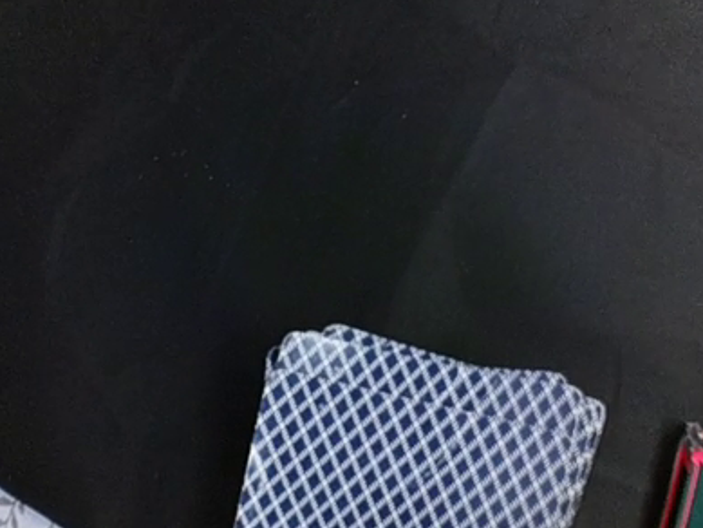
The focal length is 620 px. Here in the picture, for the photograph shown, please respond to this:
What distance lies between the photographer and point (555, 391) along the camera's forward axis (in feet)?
0.362

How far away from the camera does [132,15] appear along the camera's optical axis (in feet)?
0.560

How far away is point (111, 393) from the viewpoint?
14.5 centimetres

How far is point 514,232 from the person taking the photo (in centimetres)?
14.5

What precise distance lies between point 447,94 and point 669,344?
0.085 m

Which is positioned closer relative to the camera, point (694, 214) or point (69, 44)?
point (694, 214)

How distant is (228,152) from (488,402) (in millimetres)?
91

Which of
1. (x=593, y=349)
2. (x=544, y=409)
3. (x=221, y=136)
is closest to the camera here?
(x=544, y=409)

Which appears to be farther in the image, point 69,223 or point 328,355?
point 69,223

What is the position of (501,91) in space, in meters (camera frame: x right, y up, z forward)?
(0.039, 0.045, 0.153)

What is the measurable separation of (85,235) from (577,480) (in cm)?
13.3

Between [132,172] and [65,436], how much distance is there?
0.235ft

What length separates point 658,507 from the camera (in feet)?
0.420

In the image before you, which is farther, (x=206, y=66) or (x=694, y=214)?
(x=206, y=66)

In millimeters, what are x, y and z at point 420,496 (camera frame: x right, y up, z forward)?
(13, -44, 110)

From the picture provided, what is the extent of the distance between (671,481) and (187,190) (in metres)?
0.142

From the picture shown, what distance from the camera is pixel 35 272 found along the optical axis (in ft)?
0.507

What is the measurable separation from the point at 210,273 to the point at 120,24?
0.283 ft

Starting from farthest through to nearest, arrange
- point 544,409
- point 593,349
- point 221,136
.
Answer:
1. point 221,136
2. point 593,349
3. point 544,409

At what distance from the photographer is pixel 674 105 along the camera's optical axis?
0.148 meters

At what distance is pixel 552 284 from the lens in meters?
0.141

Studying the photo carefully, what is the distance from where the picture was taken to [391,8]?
0.162 m

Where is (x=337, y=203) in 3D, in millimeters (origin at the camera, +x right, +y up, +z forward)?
(-4, 15, 151)
